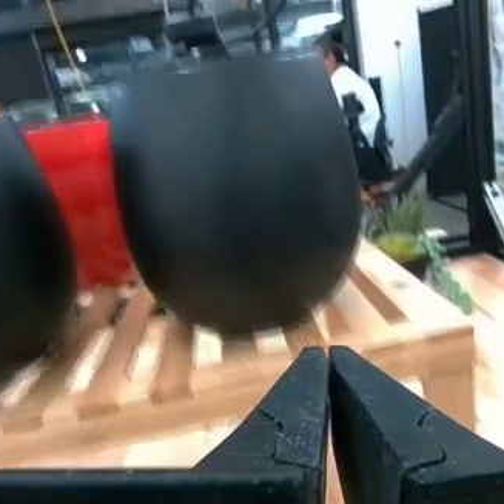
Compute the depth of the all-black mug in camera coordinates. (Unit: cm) 18.6 cm
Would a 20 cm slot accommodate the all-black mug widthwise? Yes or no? yes
